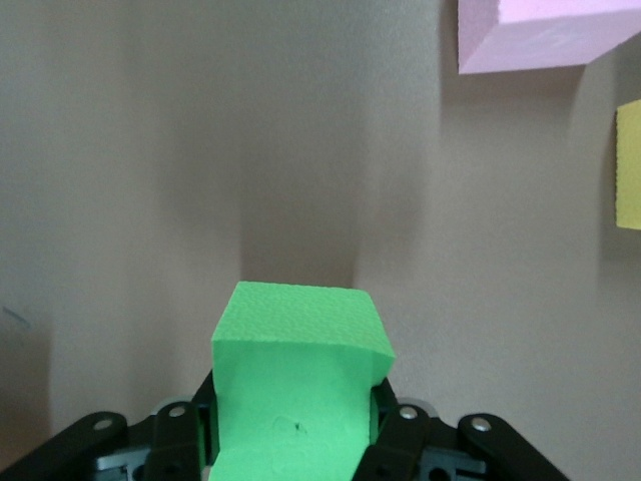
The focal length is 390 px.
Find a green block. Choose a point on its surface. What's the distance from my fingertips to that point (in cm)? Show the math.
Where the fingertips would meet: pixel (299, 391), depth: about 16.4 cm
Green block: pixel (301, 351), depth: about 12.6 cm
Ahead = object depth - fingertip depth = 12.6 - 16.4 = -3.8 cm
Right of the fingertips: about 0.3 cm
Down from the fingertips: about -2.8 cm
Total distance = sqrt(ahead^2 + right^2 + down^2) = sqrt((-3.8)^2 + 0.3^2 + (-2.8)^2) = 4.7 cm
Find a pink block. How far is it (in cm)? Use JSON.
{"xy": [504, 34], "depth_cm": 15.1}
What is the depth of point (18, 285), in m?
0.237
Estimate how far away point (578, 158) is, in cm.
19.9
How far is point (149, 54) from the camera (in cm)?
21.3
